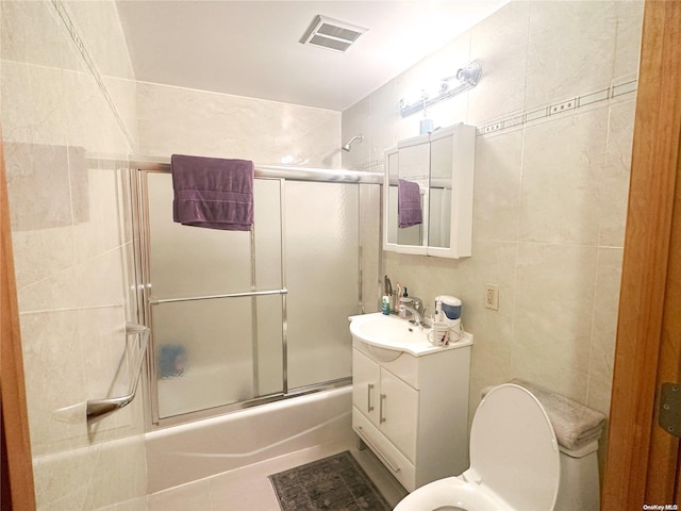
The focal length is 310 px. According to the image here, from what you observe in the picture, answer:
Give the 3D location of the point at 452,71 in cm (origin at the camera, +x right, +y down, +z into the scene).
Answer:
(61, -100, 170)

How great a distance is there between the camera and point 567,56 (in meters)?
1.19

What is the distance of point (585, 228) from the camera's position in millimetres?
1163

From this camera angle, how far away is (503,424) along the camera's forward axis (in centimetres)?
120

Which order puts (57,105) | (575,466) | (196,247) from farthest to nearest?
1. (196,247)
2. (575,466)
3. (57,105)

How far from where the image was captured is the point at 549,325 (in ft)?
4.23

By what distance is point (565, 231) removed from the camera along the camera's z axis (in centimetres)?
122

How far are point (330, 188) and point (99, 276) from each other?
1.68 meters

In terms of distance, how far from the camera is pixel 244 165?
1.83m

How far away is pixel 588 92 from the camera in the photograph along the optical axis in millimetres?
1135

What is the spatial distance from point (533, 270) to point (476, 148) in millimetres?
669

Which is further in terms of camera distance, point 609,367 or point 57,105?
point 609,367

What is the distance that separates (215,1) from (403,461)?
7.77 feet

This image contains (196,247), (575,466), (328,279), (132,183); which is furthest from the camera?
(328,279)

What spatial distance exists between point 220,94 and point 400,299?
2099mm

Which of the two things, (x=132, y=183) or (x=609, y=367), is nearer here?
(x=609, y=367)

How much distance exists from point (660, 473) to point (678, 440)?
0.09m

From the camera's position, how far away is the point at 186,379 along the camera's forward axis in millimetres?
2037

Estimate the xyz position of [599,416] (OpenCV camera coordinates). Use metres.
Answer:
(0.91, 0.57, 1.09)

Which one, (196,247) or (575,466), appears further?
(196,247)

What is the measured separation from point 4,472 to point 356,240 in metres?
2.26

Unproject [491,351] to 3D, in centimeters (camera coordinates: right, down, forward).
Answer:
(74, 48, 154)

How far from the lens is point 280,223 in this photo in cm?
221
